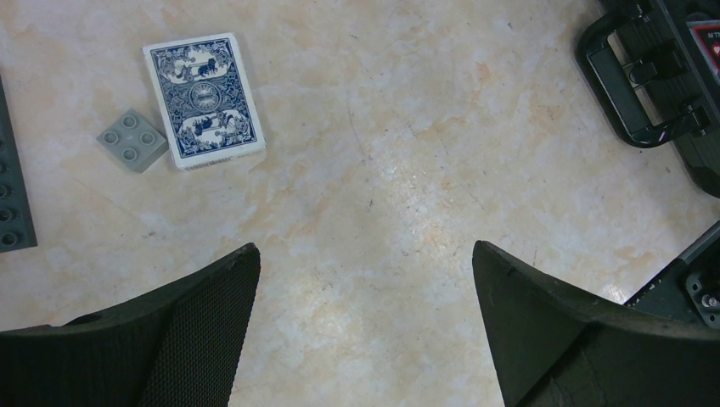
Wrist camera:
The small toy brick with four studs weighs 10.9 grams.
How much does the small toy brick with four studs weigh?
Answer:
10.9 grams
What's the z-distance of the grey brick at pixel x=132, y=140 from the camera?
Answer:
252 mm.
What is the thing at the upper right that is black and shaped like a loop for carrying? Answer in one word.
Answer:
Handle
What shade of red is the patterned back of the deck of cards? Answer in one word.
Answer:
Blue
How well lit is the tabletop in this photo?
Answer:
The tabletop is fairly evenly lit, with a soft bright sheen in places.
